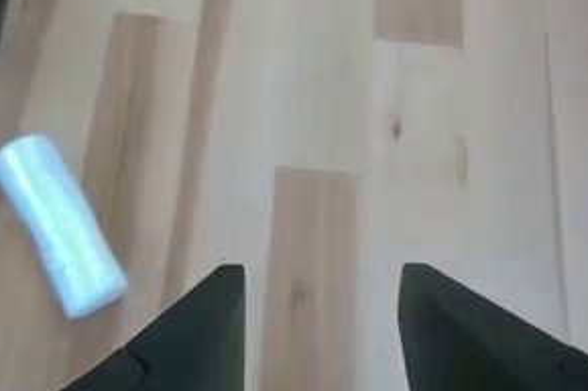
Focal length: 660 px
Input: Quick question, how long is the white roll at (60,220), in cm?
Output: 8.0
Input: Quick check: width of the white roll at (60,220), in cm?
Output: 2.7
Input: Tell me how far into the scene the white roll at (60,220) sits, measured from the camera. (Unit: cm)
Output: 26.9
